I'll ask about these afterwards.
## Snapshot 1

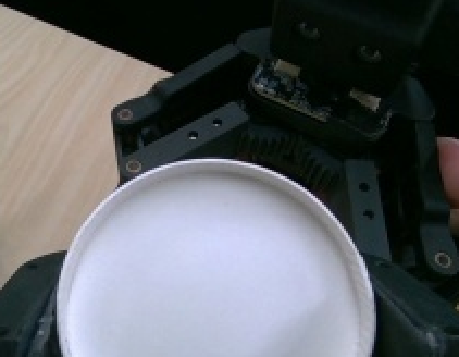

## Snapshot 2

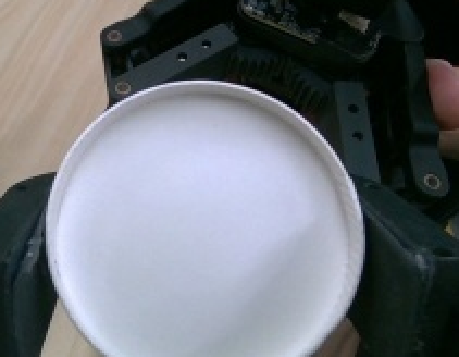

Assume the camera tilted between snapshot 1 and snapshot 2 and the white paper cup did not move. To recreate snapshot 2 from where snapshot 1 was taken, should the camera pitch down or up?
Down.
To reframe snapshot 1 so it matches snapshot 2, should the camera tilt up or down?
Down.
